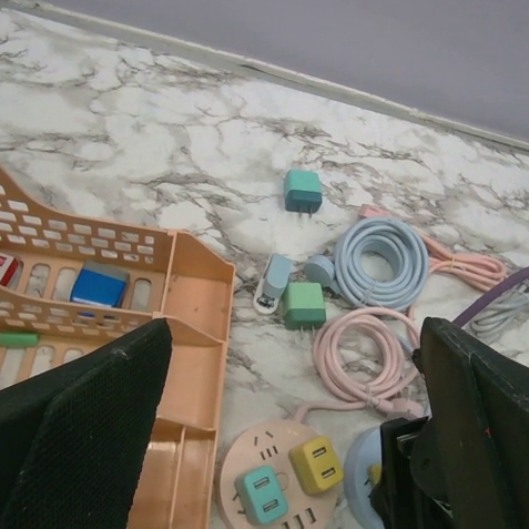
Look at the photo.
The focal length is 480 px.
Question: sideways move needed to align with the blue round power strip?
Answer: Just about 4.8 cm right.

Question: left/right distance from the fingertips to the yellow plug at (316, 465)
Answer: From here, 0.5 cm right.

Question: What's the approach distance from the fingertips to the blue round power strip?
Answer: The blue round power strip: 7.2 cm.

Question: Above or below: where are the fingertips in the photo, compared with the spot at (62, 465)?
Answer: In the photo, the fingertips are above the spot at (62, 465).

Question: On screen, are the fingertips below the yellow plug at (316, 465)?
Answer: No.

